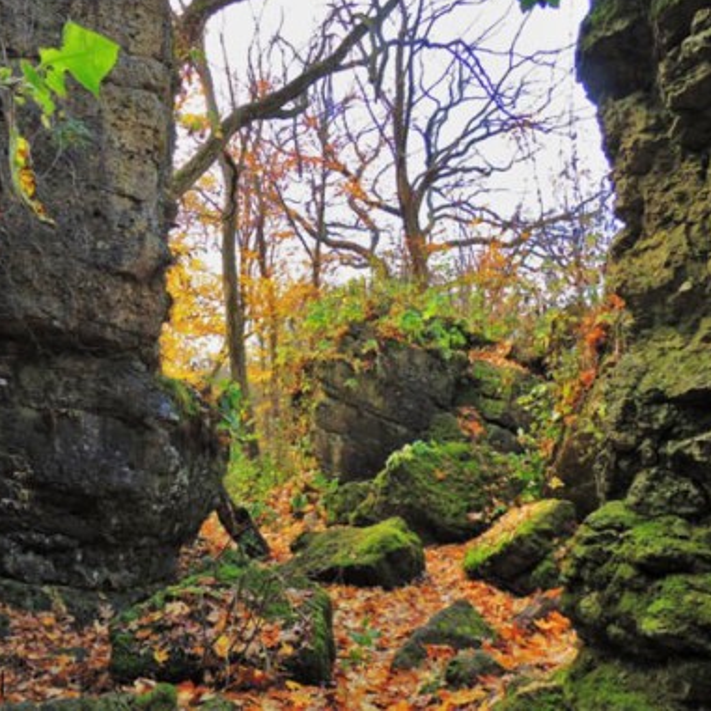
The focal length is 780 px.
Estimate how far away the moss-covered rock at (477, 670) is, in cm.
454.3
